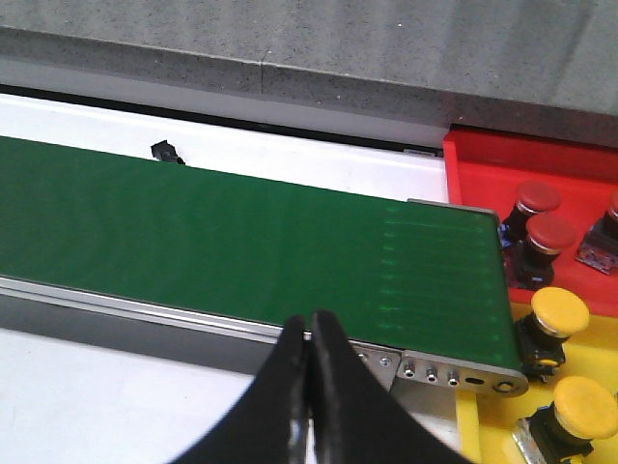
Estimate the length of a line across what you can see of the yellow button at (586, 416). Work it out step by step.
Actual size ≈ 3.5 cm
Edges: (586, 378), (586, 438)
Apparent size = 438 − 378 = 60 px
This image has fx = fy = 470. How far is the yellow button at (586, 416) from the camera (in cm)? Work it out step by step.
Distance from the camera = focal length × actual size / apparent size = 470 × 3.5 / 60 = 27.4 cm
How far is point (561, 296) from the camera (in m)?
0.339
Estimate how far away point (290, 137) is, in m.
0.596
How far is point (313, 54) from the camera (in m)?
0.549
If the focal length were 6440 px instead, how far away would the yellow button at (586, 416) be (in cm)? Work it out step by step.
Distance from the camera = focal length × actual size / apparent size = 6440 × 3.5 / 60 = 375.7 cm
